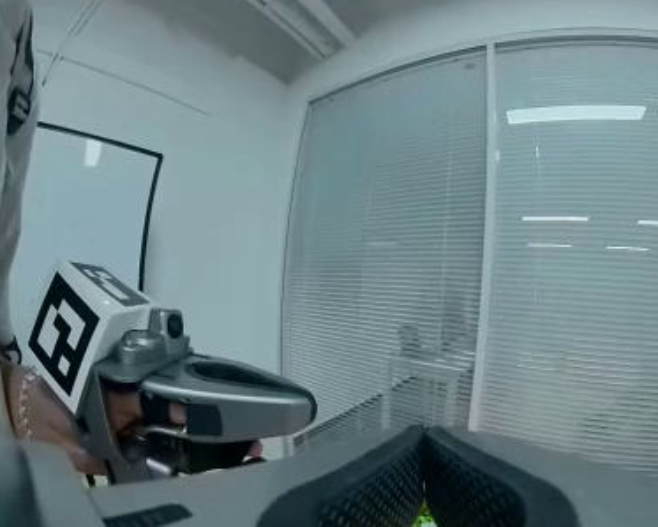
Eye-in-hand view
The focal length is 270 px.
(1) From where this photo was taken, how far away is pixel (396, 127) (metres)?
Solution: about 1.276 m
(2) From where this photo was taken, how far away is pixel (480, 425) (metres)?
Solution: about 0.739 m
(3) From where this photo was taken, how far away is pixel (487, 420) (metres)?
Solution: about 0.727 m
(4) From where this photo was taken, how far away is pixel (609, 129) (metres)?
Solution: about 0.578 m
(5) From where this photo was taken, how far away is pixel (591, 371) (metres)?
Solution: about 0.516 m
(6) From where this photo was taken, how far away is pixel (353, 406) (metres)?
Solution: about 1.165 m
